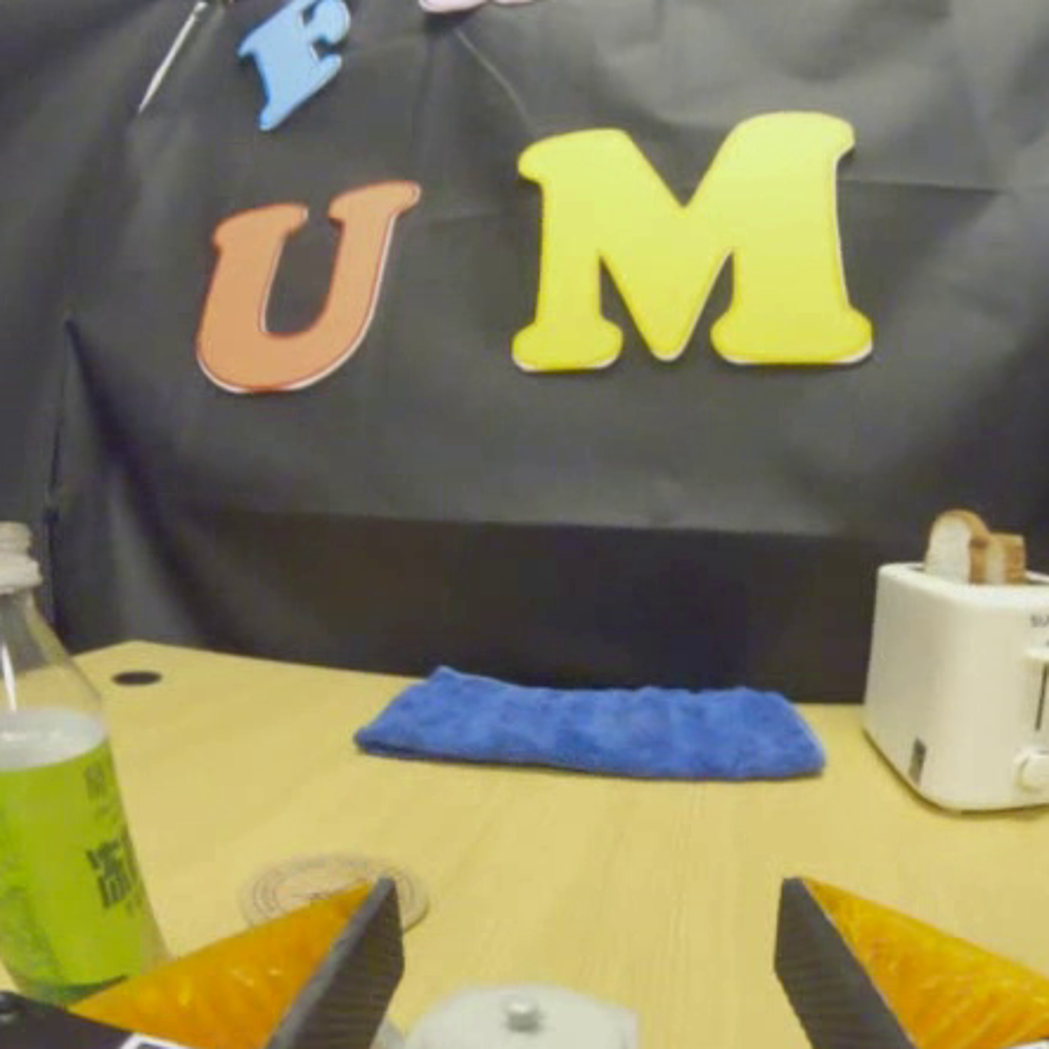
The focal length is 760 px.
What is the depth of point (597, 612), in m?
0.732
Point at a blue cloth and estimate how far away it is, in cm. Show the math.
Location: (631, 732)
Endpoints: (384, 711), (816, 741)
Apparent span = √((816 - 384)² + (741 - 711)²) = 433 px
Real span ≈ 35.1 cm
Distance = focal length · real span / apparent span = 760 · 35.1 / 433 = 61.6 cm
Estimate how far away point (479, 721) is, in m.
0.586
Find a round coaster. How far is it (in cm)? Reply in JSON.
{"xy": [316, 874], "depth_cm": 33.7}
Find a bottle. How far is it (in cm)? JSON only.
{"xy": [10, 725], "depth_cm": 14.9}
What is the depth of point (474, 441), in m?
0.765
